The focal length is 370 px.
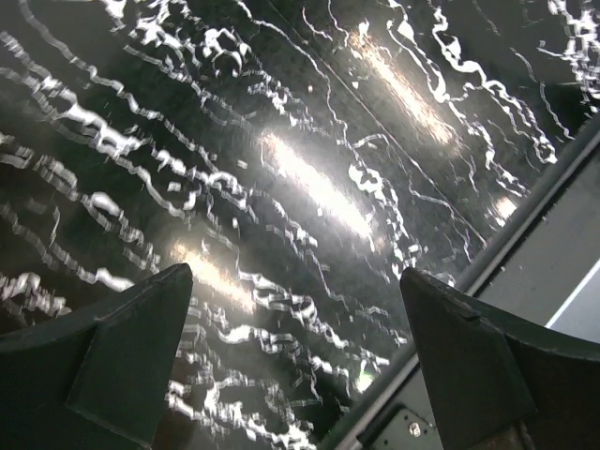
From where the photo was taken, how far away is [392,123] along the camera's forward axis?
396 millimetres

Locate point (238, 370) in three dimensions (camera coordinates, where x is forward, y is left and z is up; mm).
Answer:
(403, 69, -158)

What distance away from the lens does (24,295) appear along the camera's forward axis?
33.7cm

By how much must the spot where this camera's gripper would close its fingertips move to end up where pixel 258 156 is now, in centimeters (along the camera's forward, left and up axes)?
(21.8, 4.1, 9.2)

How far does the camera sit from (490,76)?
0.42 metres

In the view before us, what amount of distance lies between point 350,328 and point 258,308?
113mm

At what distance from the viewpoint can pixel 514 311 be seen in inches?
19.03

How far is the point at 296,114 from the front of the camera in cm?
36.9

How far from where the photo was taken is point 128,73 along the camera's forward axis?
32.6cm

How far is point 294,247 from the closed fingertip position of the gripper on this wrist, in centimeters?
24.5

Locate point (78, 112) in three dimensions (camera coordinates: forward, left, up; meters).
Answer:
(0.322, 0.198, 0.103)

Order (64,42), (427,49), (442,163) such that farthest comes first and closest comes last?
(442,163) → (427,49) → (64,42)

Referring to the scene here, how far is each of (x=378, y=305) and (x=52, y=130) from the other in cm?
37.5

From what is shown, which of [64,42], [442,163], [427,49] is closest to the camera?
[64,42]

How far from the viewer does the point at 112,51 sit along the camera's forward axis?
0.32 meters

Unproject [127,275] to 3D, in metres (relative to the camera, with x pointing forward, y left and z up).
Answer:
(0.356, 0.171, -0.046)

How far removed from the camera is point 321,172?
0.39 metres

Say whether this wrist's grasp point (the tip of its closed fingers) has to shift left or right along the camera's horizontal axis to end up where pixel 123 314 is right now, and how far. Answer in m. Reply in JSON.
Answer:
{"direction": "left", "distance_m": 0.043}

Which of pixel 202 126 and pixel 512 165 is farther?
pixel 512 165

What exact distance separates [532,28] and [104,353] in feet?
1.73

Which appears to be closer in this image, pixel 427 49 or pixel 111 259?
pixel 111 259

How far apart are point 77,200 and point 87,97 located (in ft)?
0.30

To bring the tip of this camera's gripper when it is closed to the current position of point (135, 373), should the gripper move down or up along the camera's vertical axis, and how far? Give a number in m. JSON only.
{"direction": "down", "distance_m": 0.020}

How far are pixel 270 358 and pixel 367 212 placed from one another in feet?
0.65

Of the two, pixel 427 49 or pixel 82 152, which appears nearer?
pixel 82 152

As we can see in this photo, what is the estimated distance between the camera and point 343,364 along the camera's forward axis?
436 millimetres

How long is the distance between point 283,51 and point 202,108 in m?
0.10
